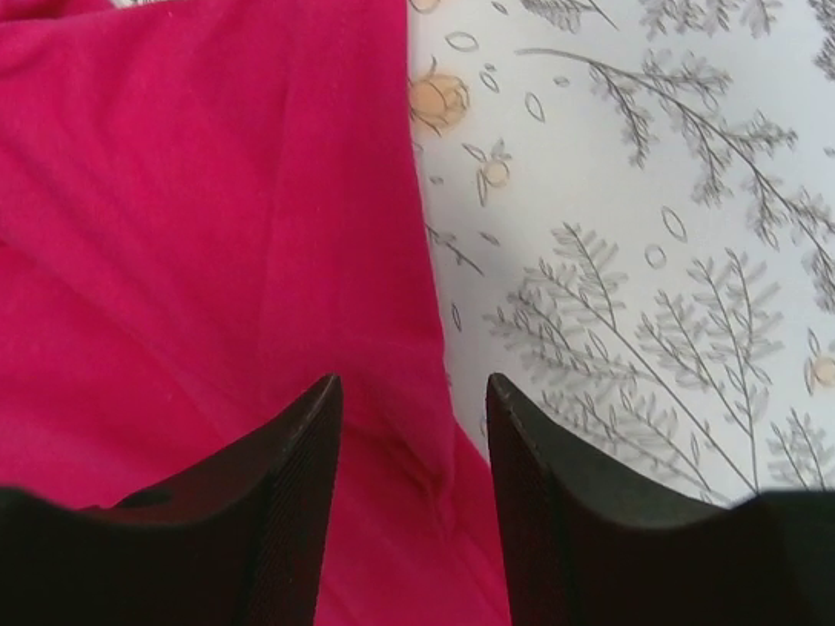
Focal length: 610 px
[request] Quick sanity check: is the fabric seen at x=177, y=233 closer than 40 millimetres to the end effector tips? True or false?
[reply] False.
